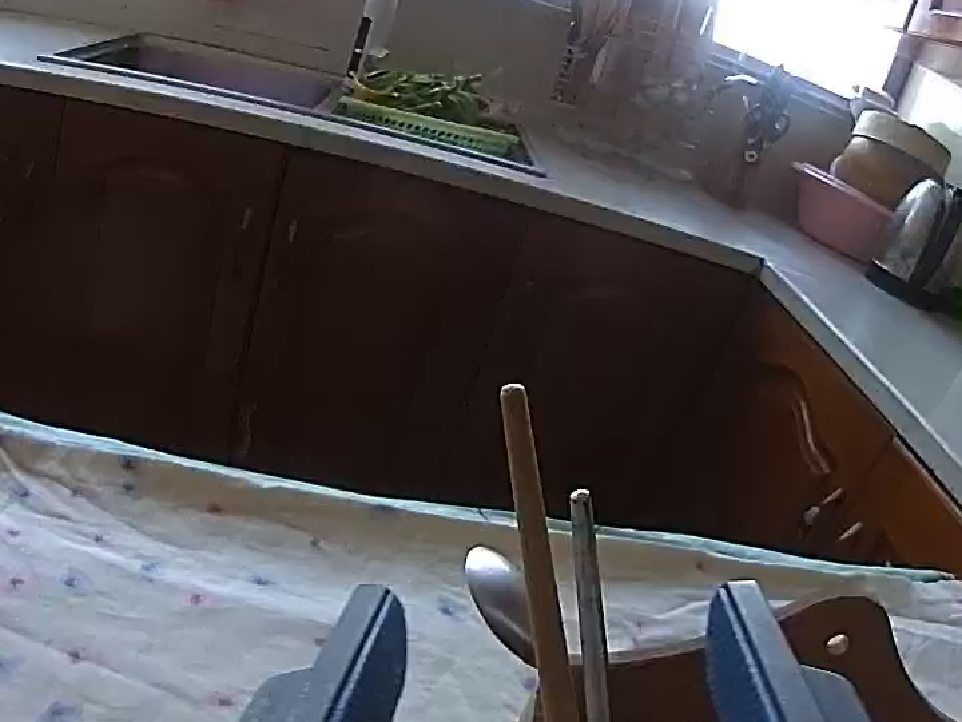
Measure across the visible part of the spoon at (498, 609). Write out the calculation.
Real size ~ 2.5 cm
Opposite edges: (487, 547), (506, 648)
Apparent size = sqrt((506 - 487)**2 + (648 - 547)**2) = 103 px
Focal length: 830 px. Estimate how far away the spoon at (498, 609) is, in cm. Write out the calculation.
Depth = focal length * real size / apparent size = 830 * 2.5 / 103 = 20.1 cm
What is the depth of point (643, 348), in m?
1.267
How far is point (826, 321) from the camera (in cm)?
101.5
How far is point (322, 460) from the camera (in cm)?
130.0
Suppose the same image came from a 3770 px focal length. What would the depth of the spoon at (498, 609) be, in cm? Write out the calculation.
Depth = focal length * real size / apparent size = 3770 * 2.5 / 103 = 91.5 cm
